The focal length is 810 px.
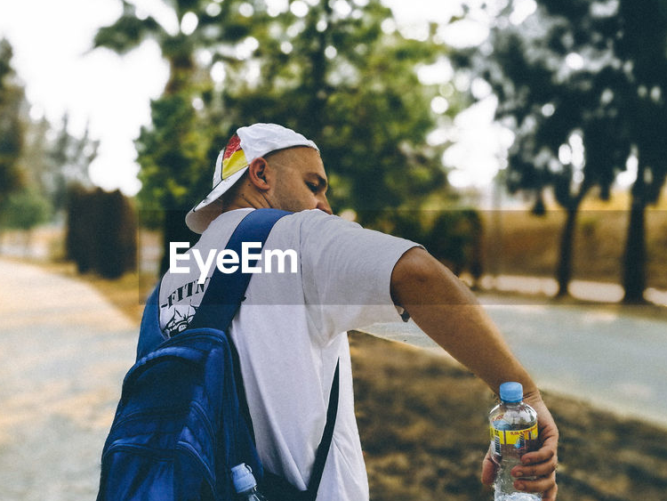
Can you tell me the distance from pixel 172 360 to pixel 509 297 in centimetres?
2194

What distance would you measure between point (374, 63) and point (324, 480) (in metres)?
3.90

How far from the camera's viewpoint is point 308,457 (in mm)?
1509

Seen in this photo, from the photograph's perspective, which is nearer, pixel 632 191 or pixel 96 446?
pixel 632 191

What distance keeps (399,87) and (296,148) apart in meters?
4.29

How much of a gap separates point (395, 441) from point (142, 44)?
12.6 metres

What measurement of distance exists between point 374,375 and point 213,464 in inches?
240

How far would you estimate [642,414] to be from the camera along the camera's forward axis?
818 cm

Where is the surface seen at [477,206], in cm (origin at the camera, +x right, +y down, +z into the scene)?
(181, -55, 1029)

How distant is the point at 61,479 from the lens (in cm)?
601

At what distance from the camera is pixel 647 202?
3273 mm

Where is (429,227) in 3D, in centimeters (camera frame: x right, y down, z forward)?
(75, -18, 636)

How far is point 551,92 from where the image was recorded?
320cm

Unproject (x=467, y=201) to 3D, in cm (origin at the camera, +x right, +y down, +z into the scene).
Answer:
(157, -57, 955)

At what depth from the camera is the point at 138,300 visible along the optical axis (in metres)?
19.8

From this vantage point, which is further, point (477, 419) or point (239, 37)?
point (477, 419)

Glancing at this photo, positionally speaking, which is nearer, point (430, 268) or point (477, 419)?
point (430, 268)

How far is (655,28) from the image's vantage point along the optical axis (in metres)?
2.62

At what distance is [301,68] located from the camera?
4079 millimetres

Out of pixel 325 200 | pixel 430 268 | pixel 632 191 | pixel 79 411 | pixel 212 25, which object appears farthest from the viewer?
pixel 79 411

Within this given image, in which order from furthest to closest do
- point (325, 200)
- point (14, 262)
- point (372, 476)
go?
1. point (14, 262)
2. point (372, 476)
3. point (325, 200)

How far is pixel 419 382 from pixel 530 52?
5.53 metres

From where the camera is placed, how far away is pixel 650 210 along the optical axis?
3.47 m
